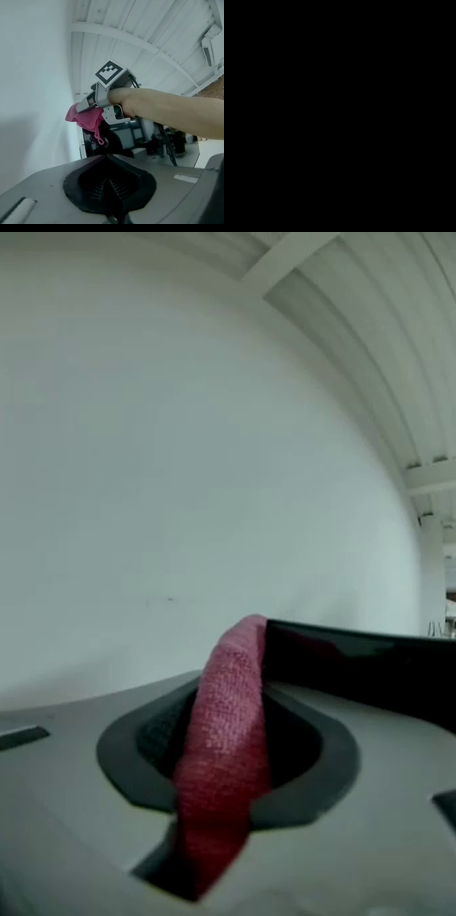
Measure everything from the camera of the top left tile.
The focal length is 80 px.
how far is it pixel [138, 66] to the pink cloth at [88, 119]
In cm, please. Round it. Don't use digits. one hundred eighty-four centimetres
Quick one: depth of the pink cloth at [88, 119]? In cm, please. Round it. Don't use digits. twenty-two centimetres
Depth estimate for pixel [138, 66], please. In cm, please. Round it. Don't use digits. one hundred fifty-seven centimetres
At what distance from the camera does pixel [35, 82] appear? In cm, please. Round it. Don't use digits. fifteen centimetres
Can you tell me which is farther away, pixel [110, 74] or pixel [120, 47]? pixel [120, 47]
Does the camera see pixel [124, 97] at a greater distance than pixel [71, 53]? no
